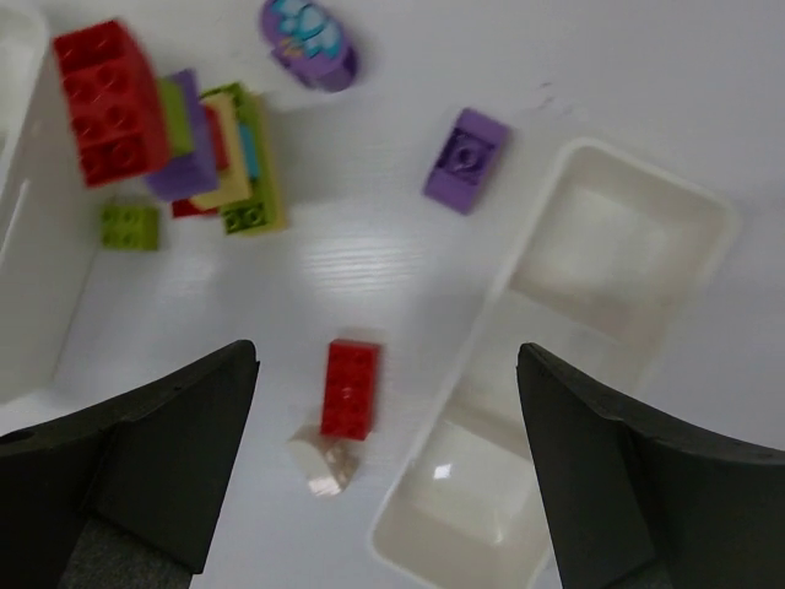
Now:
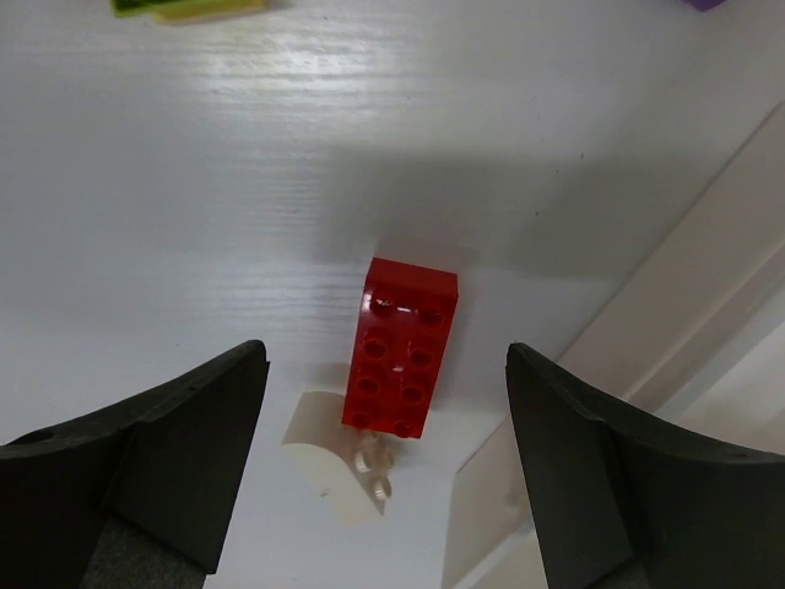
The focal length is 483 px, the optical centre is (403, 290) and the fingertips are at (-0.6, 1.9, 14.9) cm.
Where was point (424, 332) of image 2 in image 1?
[357, 369]
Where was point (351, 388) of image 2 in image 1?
[323, 410]
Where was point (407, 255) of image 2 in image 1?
[352, 335]
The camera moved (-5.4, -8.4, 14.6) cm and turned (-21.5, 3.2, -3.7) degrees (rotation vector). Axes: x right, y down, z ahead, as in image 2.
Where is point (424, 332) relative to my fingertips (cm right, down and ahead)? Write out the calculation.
Match in image 1: (357, 369)
Lens distortion: small
Without the rotation = (357, 369) rotated by (21.5, -3.2, 3.7) degrees = (330, 181)
Disparity in y = 181 - 332 = -151 px
Pixels from centre = 181 - 290 = -109 px
Depth = (focal length × move down - pixels from centre × move ahead) / disparity = (483 × (-8.4) - (-109) × 14.6) / (-151) = (-4057.2 - (-1591.4)) / (-151) = -2465.8 / (-151) = 16.3 cm
Right of the camera = (x - centre x) × depth / focal length = (424 - 403) × 16.3 / 483 = 0.7 cm
Down from the camera = (y - centre y) × depth / focal length = (332 - 290) × 16.3 / 483 = 1.4 cm
From the fingertips = (right, down, depth) - fingertips = (0.7, 1.4, 16.3) - (-0.6, 1.9, 14.9) = (1.3, -0.5, 1.4) cm
Would the fingertips close on that exact spot? maybe
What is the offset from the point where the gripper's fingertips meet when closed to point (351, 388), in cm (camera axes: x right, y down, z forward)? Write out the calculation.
Match in image 1: (323, 410)
Lens distortion: small
Without the rotation = (323, 410) rotated by (21.5, -3.2, 3.7) degrees = (295, 220)
Disparity in y = 220 - 388 = -168 px
Pixels from centre = 220 - 290 = -70 px
Depth = (focal length × move down - pixels from centre × move ahead) / disparity = (483 × (-8.4) - (-70) × 14.6) / (-168) = (-4057.2 - (-1022)) / (-168) = -3035.2 / (-168) = 18.1 cm
Right of the camera = (x - centre x) × depth / focal length = (351 - 403) × 18.1 / 483 = -1.9 cm
Down from the camera = (y - centre y) × depth / focal length = (388 - 290) × 18.1 / 483 = 3.7 cm
From the fingertips = (right, down, depth) - fingertips = (-1.9, 3.7, 18.1) - (-0.6, 1.9, 14.9) = (-1.3, 1.8, 3.2) cm
Would the fingertips close on that exact spot? no
